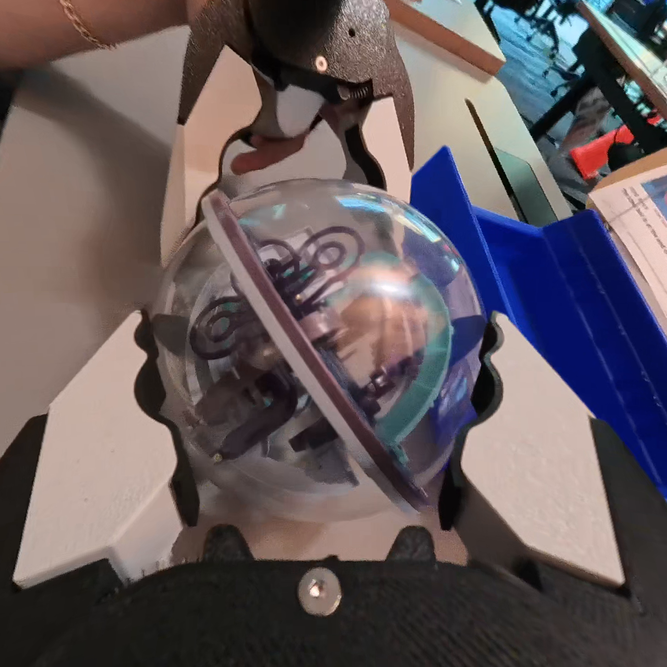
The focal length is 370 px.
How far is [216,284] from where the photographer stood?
5.16 inches

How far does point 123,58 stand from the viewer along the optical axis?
0.319 metres

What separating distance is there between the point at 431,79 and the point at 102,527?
0.764 meters

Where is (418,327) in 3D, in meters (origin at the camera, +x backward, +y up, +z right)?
(-0.128, 0.002, 0.029)

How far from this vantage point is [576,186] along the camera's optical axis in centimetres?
301.8

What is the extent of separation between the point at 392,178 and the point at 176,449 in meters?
0.190

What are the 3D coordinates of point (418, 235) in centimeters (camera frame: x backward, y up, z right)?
(-14.4, 3.8, 3.3)

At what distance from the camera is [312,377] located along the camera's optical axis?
0.343ft

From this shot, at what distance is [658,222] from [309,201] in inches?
16.31

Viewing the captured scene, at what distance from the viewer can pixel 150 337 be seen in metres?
0.112

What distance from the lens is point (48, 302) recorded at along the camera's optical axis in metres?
0.208

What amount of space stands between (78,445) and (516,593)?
80mm

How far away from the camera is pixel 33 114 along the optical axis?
25.5 cm

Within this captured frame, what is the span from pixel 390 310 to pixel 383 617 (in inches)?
3.57

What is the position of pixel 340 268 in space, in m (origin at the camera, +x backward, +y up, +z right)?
(-0.127, 0.022, 0.002)

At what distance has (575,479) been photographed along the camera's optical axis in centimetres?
7.1

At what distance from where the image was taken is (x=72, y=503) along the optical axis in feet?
0.204
